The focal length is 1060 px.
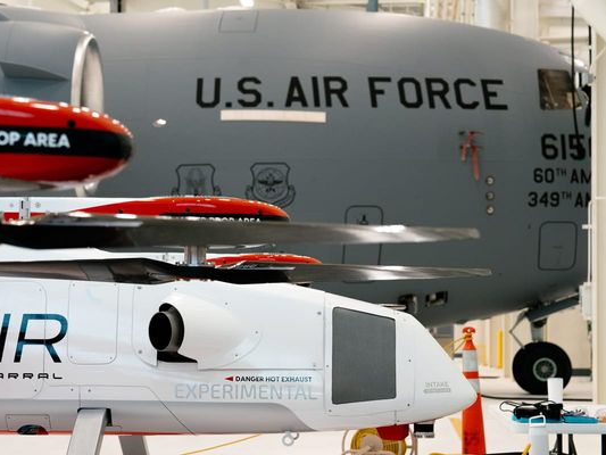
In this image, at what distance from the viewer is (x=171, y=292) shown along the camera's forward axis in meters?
6.33

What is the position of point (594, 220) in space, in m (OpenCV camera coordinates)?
(2.79, -0.07, 10.22)

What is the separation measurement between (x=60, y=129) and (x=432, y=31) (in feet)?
28.2

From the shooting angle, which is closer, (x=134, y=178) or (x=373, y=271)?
(x=373, y=271)

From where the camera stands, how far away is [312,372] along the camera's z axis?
6377 mm

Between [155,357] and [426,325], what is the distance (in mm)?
5992

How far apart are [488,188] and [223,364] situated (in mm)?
5192

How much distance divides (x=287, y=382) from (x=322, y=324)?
1.37 ft

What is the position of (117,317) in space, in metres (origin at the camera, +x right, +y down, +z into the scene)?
(-1.10, 0.54, 6.28)

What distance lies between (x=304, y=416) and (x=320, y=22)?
538cm

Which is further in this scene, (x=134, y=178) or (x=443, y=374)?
(x=134, y=178)

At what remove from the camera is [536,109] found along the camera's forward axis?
36.0 ft

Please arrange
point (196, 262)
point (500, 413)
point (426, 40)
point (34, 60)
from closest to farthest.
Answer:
1. point (196, 262)
2. point (500, 413)
3. point (34, 60)
4. point (426, 40)

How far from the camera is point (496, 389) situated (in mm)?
15326

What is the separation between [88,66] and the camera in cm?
729

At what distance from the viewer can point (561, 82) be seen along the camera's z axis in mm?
11255

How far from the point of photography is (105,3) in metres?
31.6

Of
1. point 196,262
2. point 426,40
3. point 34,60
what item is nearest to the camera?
point 196,262

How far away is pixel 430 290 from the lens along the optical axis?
36.8ft

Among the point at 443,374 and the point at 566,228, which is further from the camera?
the point at 566,228

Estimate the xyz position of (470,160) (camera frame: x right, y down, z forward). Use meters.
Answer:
(1.67, -0.67, 10.65)

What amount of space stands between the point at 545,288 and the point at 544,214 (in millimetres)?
927

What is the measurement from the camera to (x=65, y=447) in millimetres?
9616
